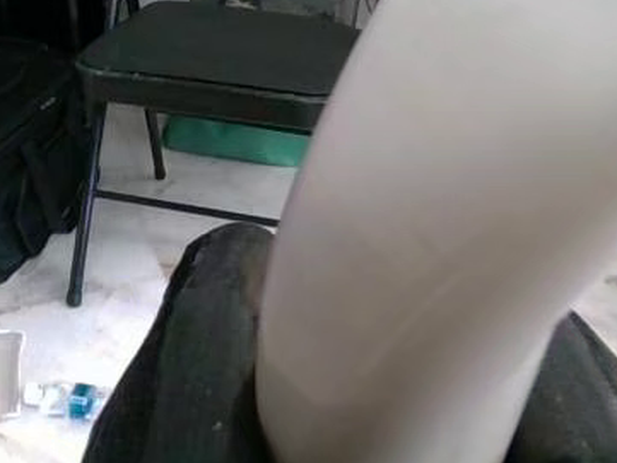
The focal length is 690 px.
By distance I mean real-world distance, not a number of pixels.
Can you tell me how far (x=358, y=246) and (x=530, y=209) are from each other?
19mm

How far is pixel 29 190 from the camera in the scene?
110.7 cm

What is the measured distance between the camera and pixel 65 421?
89.6cm

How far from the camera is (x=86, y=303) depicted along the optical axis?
108.9 centimetres

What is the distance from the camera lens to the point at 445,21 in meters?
0.07

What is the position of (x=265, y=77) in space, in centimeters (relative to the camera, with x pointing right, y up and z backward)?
(-5.7, 20.2, -91.3)

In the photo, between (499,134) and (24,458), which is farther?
(24,458)

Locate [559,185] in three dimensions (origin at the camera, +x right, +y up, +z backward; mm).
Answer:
(23, 4, -65)

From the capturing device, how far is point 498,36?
6.3 centimetres

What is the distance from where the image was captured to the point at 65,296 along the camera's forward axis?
108.8 centimetres

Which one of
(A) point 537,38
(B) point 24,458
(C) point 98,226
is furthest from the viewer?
(C) point 98,226

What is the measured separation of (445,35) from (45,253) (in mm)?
1209

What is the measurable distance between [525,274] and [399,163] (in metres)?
0.02

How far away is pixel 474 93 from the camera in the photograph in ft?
0.21

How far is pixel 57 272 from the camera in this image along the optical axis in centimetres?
114.4

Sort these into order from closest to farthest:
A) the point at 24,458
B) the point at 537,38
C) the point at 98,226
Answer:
the point at 537,38, the point at 24,458, the point at 98,226

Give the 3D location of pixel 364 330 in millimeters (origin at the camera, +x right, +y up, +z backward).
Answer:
(6, -11, -79)

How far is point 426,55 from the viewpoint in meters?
0.07

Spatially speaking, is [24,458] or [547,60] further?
[24,458]

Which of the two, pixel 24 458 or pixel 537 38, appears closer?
pixel 537 38

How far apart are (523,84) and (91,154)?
1.03 meters

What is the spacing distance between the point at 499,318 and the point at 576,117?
0.02m
